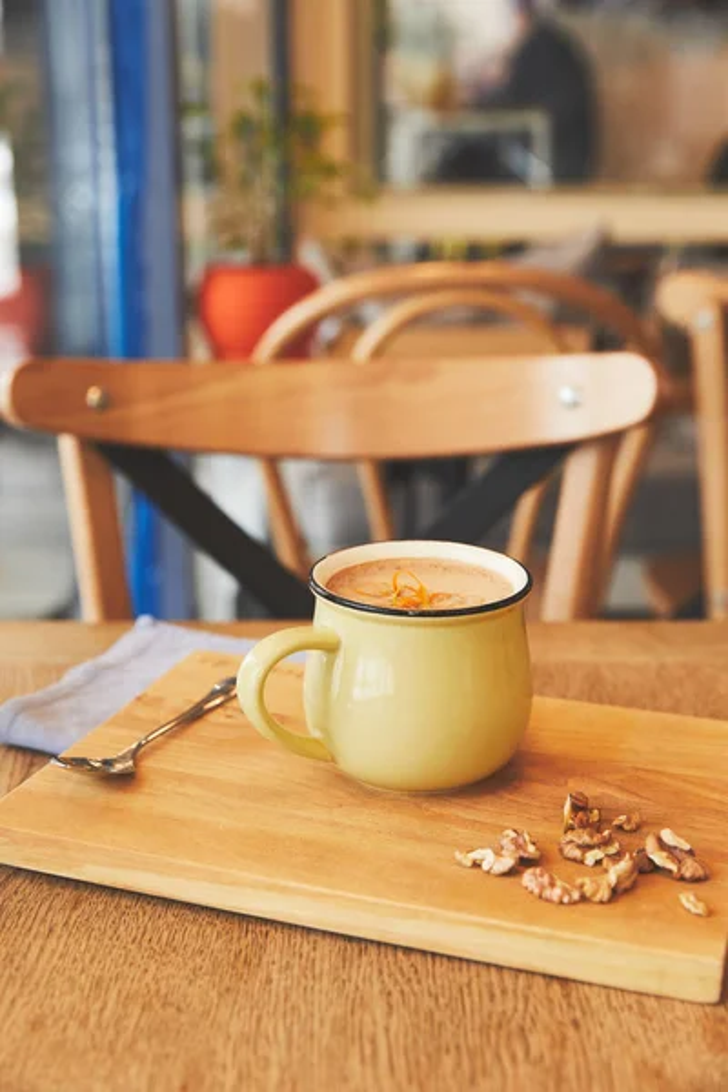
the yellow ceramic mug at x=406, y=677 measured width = 0.102 meters
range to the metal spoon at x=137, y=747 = 0.826 meters
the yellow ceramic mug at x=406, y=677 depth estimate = 0.798 meters
